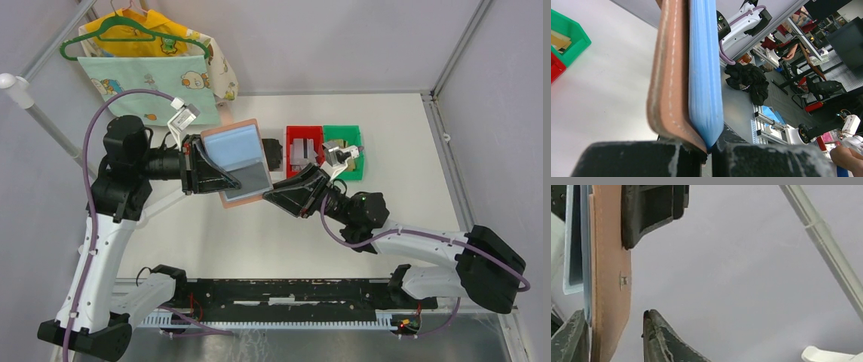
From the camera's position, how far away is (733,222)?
0.711m

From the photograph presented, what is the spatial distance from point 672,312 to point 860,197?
368 mm

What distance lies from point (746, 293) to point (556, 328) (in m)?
0.378

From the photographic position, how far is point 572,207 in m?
0.137

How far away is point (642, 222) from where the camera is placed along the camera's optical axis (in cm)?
22.1

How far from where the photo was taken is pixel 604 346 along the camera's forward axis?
0.152 meters

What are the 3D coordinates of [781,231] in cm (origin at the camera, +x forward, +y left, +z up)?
(71.2, -12.0, 7.1)

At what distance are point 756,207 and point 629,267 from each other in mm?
525

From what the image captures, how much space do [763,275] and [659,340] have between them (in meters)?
0.637

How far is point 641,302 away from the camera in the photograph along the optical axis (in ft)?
2.508

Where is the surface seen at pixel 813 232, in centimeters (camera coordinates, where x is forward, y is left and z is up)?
(54.7, -13.1, 5.2)

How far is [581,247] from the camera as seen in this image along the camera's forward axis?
0.142 meters

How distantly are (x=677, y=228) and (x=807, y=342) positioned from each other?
0.310 meters

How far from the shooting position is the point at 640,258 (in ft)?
2.419

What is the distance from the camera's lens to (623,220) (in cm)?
18.4

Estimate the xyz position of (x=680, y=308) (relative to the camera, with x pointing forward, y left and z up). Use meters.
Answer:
(0.764, 0.054, -0.065)

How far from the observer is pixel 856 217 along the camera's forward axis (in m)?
0.700
